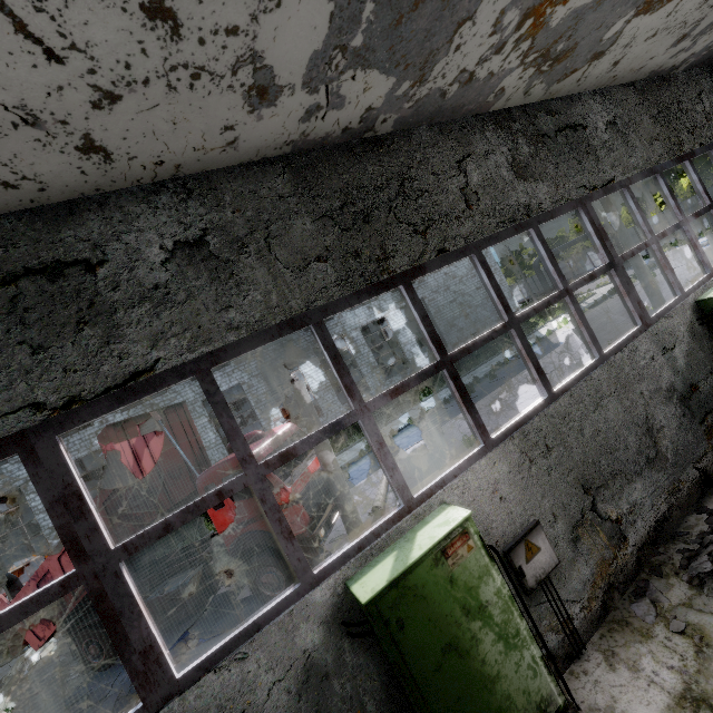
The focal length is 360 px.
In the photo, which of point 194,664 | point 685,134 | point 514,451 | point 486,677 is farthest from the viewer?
point 685,134

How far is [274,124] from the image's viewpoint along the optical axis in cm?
365

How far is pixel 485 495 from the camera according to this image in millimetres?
4254

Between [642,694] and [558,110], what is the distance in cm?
824

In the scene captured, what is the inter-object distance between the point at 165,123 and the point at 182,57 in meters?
0.60

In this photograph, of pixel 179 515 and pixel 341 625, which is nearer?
pixel 179 515

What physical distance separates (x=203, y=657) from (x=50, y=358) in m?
2.86

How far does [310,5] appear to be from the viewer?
2682 millimetres

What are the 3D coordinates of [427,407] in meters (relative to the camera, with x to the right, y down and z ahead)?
(3.96, 2.83, 19.94)

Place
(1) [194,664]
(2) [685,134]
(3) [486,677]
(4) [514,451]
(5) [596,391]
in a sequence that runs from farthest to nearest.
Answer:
(2) [685,134], (5) [596,391], (4) [514,451], (3) [486,677], (1) [194,664]

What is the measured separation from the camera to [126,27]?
2254 mm

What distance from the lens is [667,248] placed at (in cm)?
3569

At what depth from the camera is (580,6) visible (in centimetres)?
425

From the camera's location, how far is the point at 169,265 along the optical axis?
3498 millimetres

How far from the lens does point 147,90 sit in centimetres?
270

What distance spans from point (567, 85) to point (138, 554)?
16.5 meters

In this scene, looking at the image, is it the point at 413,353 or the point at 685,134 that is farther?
the point at 413,353

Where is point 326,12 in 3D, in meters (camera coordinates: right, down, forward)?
(-0.23, -2.70, 2.80)

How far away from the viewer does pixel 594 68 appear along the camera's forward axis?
19.6 feet

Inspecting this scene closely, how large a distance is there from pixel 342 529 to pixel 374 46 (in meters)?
11.3

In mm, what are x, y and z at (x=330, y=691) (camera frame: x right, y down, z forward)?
(-241, 3079, 3279)

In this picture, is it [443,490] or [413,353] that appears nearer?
[443,490]

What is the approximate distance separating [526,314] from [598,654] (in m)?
4.22
